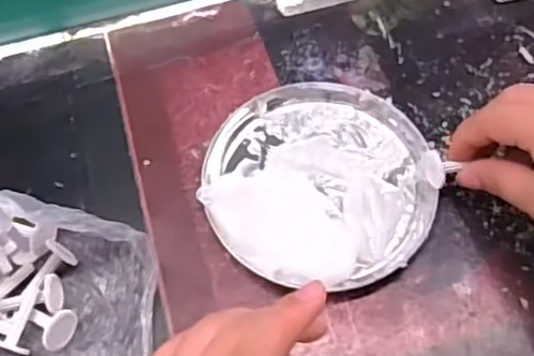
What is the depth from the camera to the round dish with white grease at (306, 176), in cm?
37.3
